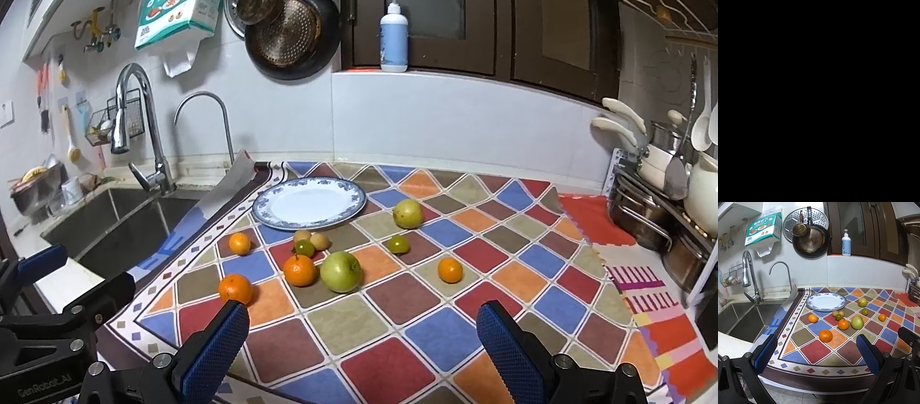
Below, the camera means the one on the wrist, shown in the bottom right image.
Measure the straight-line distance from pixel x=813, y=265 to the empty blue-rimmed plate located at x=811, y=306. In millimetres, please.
277 mm
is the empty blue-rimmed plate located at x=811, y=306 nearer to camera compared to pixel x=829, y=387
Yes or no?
No
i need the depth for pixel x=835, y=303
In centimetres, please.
50.4 cm
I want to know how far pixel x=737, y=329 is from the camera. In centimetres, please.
35.8 cm
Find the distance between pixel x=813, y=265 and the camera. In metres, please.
0.580 m
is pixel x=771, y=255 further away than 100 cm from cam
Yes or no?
No
